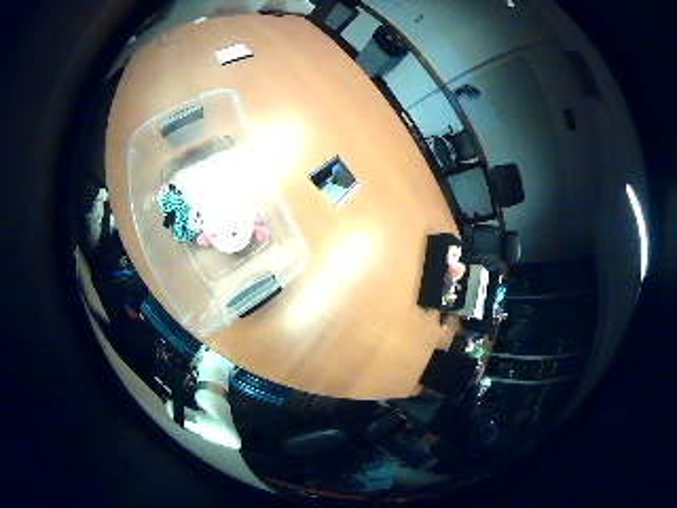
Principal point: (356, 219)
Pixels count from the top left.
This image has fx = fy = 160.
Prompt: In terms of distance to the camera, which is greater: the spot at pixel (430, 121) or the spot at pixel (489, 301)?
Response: The spot at pixel (430, 121)

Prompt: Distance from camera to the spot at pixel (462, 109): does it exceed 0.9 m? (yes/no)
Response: Yes

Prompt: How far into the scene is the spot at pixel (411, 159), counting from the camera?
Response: Roughly 0.904 m

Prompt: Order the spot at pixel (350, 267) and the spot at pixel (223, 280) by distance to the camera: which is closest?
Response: The spot at pixel (223, 280)

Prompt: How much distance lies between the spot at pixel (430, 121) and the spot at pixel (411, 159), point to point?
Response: Roughly 1.926 m

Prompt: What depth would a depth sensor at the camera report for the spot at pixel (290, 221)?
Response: Roughly 0.294 m

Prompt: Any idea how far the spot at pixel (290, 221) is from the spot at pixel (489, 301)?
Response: Roughly 1.260 m

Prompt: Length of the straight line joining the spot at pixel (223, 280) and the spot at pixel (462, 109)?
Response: Roughly 2.934 m

